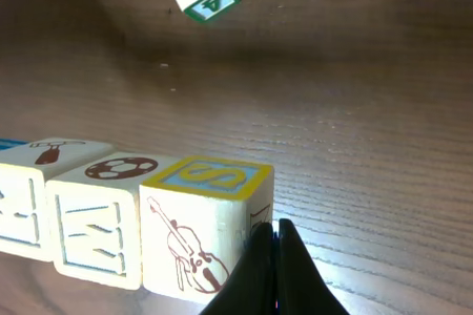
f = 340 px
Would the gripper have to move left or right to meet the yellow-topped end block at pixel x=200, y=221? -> left
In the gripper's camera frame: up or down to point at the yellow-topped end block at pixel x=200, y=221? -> Move the hand up.
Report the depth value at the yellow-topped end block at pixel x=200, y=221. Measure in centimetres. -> Somewhere near 8.5 cm.
